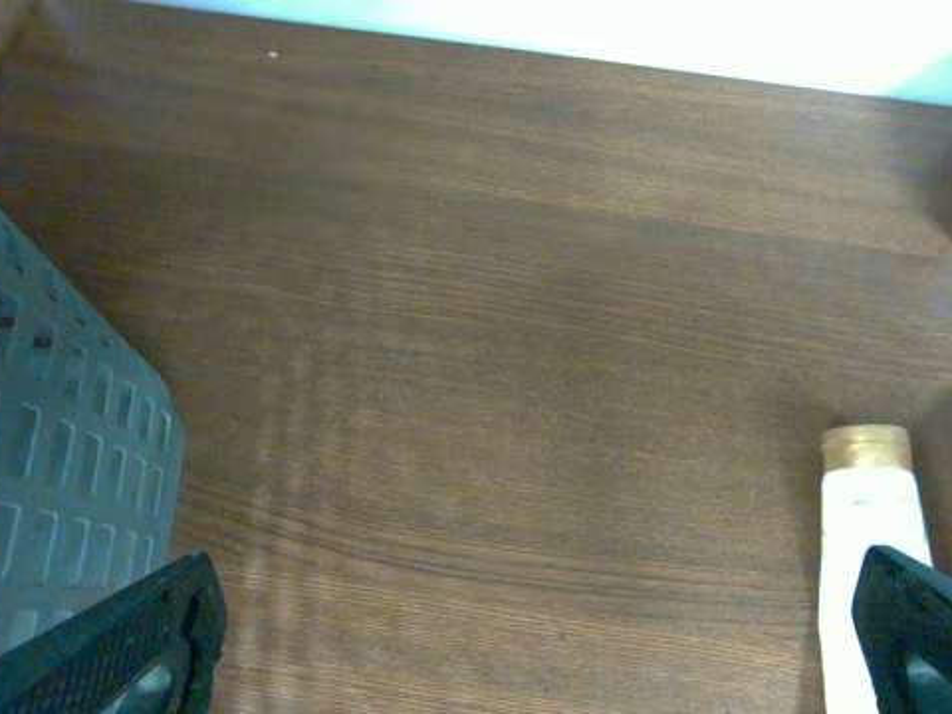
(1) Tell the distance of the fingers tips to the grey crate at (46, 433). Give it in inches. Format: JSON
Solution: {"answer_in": 10.5}
